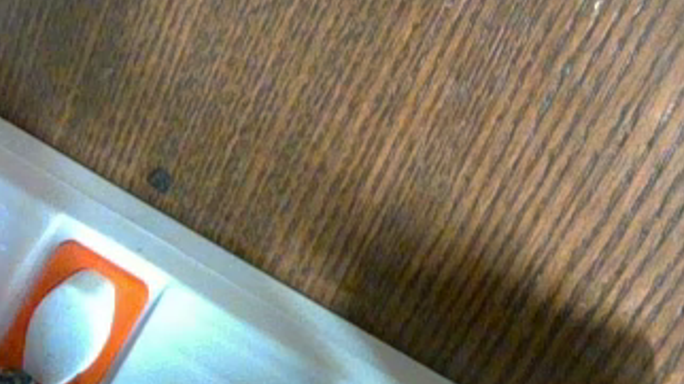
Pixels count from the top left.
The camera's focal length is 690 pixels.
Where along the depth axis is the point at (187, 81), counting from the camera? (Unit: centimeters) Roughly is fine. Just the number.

11

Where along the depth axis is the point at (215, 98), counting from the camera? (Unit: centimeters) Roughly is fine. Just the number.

11

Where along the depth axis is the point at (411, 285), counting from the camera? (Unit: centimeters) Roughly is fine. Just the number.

11

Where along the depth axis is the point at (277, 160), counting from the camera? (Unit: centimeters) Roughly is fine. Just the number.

11

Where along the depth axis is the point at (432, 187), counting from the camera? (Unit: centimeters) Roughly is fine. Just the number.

11

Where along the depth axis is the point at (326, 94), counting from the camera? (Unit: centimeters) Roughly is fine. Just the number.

11

